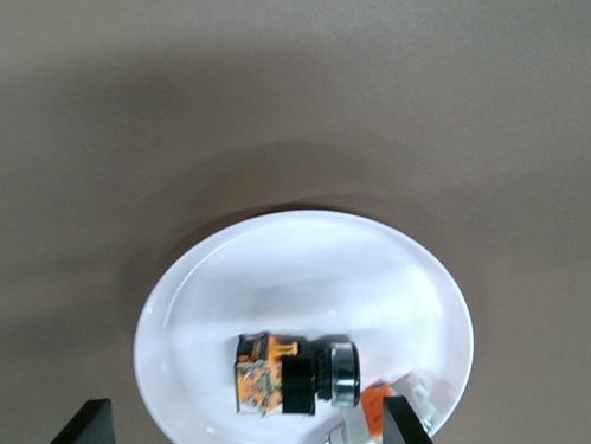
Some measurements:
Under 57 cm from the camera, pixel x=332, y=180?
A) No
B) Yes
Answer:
B
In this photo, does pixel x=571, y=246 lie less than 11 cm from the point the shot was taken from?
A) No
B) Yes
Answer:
A
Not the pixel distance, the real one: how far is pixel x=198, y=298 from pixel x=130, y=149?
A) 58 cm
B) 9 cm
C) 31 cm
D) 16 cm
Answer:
B
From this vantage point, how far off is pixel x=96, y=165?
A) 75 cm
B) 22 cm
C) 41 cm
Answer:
B
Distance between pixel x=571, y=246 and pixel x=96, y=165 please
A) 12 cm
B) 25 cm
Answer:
B
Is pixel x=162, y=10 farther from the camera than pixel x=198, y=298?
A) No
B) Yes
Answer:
A
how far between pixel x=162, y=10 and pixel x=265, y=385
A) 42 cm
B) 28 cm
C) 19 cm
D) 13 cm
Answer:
C
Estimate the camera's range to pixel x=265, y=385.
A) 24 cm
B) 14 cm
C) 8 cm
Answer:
A
